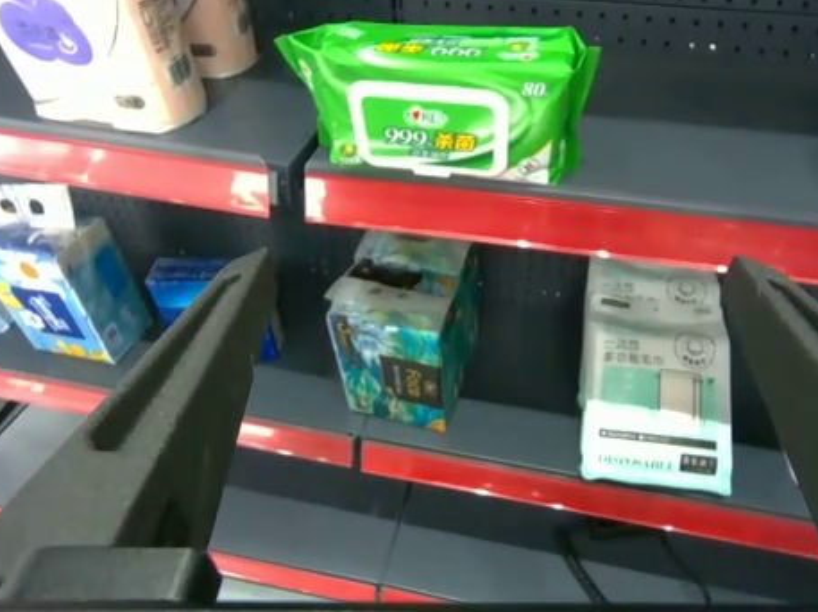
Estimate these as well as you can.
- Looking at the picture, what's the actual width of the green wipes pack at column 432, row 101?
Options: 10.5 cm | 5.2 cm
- 10.5 cm
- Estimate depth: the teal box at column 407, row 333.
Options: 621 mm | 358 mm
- 621 mm
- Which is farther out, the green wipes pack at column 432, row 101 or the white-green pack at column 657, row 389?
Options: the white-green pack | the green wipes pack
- the white-green pack
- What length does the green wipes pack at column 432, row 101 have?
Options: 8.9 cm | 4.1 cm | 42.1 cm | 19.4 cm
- 19.4 cm
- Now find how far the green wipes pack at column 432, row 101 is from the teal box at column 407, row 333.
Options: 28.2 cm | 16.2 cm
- 28.2 cm
